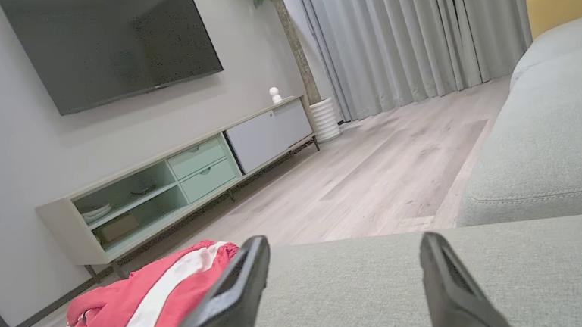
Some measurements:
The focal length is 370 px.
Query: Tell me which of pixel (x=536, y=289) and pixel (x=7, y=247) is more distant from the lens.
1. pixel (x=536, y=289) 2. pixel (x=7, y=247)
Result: 2
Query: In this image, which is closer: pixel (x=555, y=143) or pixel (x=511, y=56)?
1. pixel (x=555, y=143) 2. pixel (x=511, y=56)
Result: 1
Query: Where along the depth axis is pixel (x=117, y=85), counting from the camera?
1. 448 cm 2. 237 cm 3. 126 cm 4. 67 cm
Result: 2
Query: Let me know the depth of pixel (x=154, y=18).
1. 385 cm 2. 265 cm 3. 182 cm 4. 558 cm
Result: 2
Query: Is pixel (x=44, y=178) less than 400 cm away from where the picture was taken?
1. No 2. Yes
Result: 2
